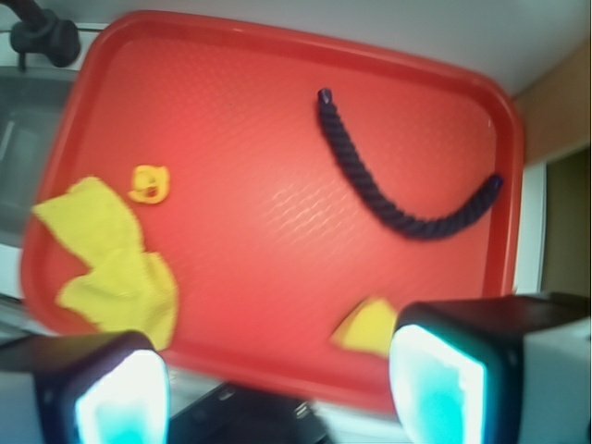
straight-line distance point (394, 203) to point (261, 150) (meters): 0.122
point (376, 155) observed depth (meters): 0.268
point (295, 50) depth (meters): 0.272
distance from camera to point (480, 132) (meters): 0.273
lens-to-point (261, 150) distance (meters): 0.266
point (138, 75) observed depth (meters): 0.273
